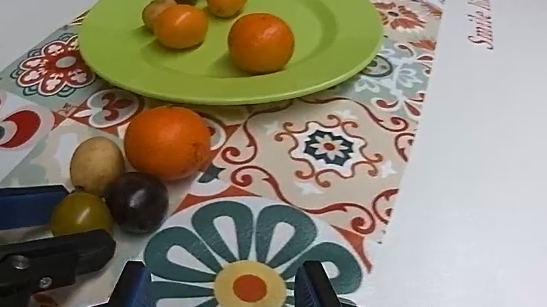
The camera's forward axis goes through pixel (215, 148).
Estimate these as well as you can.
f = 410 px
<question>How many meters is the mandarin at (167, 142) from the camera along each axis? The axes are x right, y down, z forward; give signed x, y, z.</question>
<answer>(-0.025, -0.008, 0.181)</answer>
